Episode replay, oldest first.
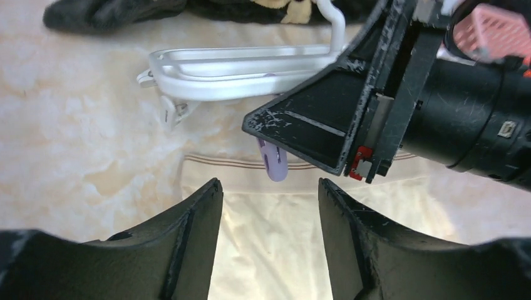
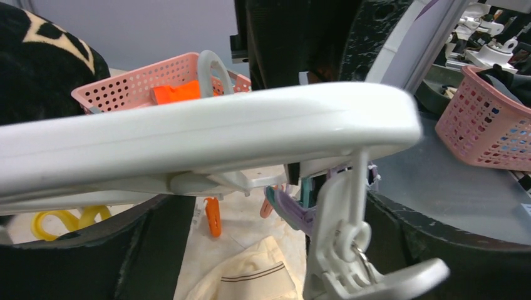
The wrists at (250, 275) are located 19.9 centimeters from the end effector's fingertips.
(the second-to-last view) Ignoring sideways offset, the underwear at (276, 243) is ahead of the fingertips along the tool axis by 2.2 centimeters.
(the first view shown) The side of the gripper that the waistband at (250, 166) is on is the left.
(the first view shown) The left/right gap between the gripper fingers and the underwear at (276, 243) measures 0.7 centimeters right.
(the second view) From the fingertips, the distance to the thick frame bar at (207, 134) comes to 9.9 centimeters.
